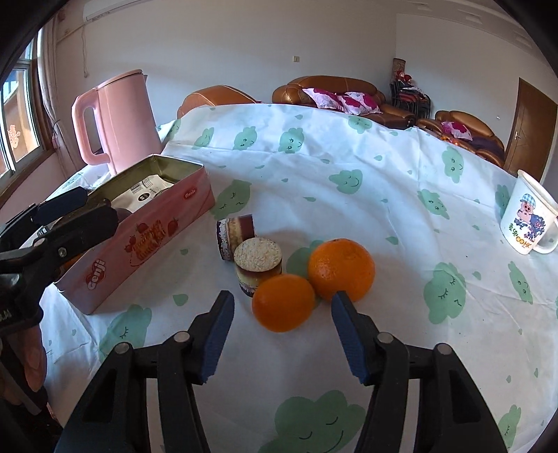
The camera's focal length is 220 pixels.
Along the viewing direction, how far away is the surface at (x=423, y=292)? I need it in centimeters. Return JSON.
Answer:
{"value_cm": 14.2}
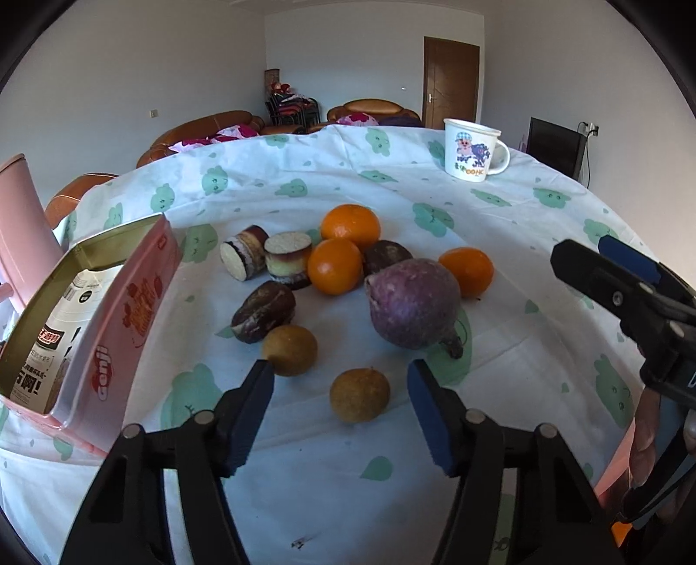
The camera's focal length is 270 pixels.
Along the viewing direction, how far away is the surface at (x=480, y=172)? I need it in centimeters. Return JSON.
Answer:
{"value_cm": 36.3}
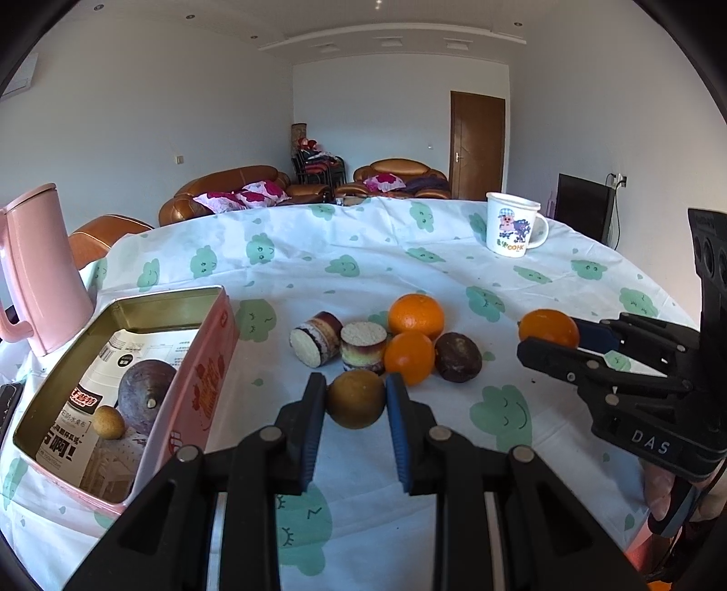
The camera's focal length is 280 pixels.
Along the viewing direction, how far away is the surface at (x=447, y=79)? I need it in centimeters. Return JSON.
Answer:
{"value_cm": 302.3}
